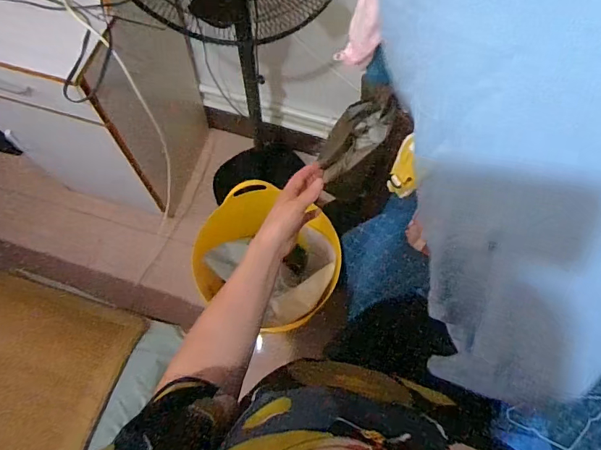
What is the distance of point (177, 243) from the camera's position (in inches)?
69.90

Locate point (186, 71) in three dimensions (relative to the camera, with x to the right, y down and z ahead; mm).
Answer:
(-385, -520, 1469)

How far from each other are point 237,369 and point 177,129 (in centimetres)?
124.0

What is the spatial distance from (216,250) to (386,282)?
0.486 metres

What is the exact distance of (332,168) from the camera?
1.166 m

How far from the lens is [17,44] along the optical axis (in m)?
0.959

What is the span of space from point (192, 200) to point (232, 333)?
129.9cm

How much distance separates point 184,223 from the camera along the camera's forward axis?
5.818 ft

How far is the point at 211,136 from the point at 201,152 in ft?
0.240

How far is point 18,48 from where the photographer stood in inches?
37.92

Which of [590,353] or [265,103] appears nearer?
[590,353]

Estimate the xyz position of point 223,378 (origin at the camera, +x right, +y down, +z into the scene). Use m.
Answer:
(-0.089, 0.178, 0.502)

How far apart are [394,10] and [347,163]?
780 mm

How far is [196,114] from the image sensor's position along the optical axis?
5.292 feet

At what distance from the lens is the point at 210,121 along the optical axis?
167.6 cm

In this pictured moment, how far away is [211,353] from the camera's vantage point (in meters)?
0.521

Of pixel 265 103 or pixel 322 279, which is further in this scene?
pixel 265 103

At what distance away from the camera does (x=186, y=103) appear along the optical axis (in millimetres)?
1554

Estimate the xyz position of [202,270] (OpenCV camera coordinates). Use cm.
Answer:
(-27.5, 12.9, 122.0)

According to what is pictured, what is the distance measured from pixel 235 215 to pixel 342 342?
0.478 m

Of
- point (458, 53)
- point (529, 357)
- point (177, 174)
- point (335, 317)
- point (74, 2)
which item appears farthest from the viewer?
point (177, 174)

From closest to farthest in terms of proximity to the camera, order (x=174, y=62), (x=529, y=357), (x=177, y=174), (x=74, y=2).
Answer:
1. (x=529, y=357)
2. (x=74, y=2)
3. (x=174, y=62)
4. (x=177, y=174)

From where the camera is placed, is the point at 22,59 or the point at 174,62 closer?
the point at 22,59
